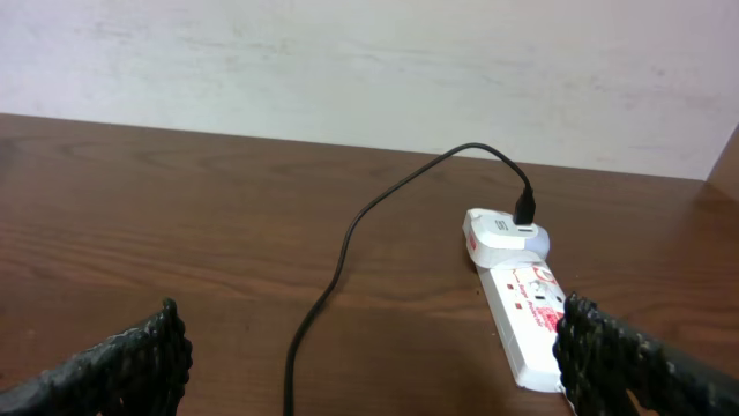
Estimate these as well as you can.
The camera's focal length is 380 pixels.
<question>Is the socket @ (525, 208) left or right of the gripper, and by how much (inches)?</question>
<answer>Best guess: 5.7 inches to the right.</answer>
<question>distance camera the socket @ (525, 208)
Use inches.</question>
<answer>13.4 inches, roughly.</answer>
